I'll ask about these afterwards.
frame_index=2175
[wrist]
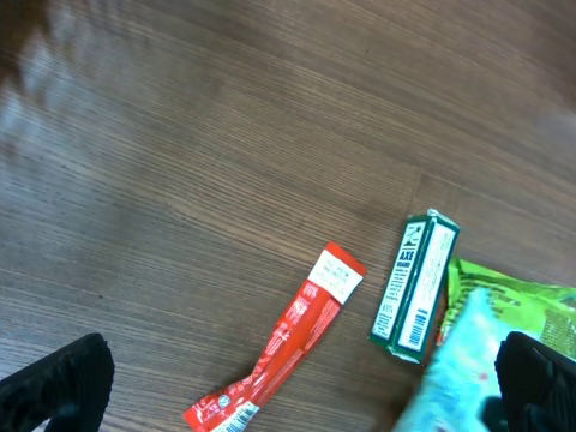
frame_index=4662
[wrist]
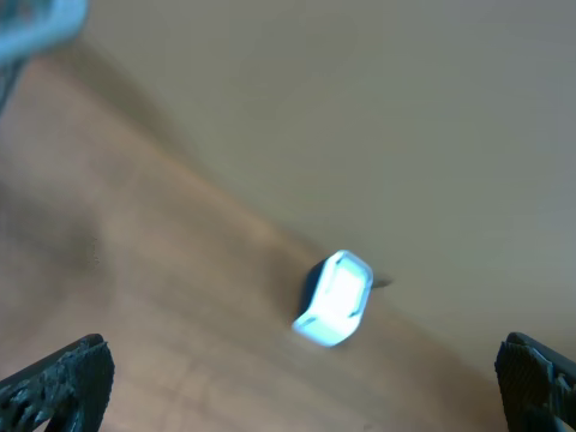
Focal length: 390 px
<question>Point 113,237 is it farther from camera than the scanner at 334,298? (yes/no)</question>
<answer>No.</answer>
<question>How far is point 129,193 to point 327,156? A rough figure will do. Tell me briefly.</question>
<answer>approx 29 centimeters</answer>
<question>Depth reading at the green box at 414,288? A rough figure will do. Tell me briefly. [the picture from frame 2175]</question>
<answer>25 centimeters or so.</answer>
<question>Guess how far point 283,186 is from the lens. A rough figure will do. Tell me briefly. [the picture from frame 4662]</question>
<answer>Looks like 64 centimeters.</answer>
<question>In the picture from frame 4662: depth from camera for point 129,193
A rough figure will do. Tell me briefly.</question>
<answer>Around 56 centimeters.</answer>
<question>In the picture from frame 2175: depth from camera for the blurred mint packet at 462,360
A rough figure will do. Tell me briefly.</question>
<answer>About 24 centimeters from the camera.</answer>
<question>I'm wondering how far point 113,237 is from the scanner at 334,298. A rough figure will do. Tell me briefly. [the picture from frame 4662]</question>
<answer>I get 33 centimeters.</answer>
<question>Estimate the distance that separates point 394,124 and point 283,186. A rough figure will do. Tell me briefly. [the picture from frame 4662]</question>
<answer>They're about 21 centimeters apart.</answer>
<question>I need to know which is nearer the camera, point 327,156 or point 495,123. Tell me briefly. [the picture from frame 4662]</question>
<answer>Pretty sure it's point 495,123.</answer>
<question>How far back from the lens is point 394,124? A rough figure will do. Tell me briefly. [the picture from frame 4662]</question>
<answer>53 centimeters, roughly.</answer>
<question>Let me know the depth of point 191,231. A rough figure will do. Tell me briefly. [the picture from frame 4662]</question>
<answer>Its depth is about 60 centimeters.</answer>
